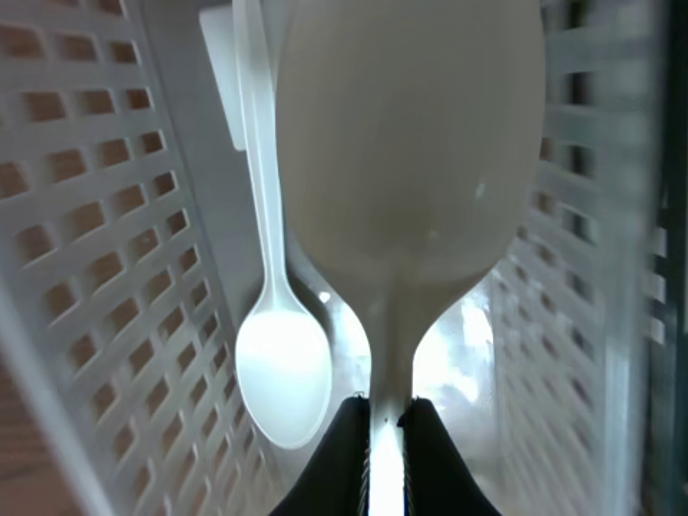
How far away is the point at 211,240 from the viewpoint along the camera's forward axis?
177 millimetres

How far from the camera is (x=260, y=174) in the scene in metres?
0.164

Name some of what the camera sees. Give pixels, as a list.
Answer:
- white spoon (407, 158)

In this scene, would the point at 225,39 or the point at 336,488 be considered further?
the point at 225,39

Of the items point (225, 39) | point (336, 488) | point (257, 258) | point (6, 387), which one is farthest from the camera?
point (6, 387)

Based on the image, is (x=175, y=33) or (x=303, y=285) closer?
(x=175, y=33)

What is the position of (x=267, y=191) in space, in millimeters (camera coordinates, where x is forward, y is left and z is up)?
(166, 26, 23)

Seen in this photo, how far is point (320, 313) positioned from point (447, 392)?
2.60 inches

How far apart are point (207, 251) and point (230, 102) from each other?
2.12 inches

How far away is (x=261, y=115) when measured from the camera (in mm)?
155

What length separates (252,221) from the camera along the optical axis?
174mm

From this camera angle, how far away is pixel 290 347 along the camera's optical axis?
189 mm

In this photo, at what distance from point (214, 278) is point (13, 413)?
0.120m

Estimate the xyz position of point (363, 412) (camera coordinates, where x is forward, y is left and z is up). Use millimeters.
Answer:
(84, -4, -28)

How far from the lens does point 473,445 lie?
0.681ft

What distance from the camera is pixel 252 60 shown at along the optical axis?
0.150 m

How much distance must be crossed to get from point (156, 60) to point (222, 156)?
36 millimetres

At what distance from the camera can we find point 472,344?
188mm
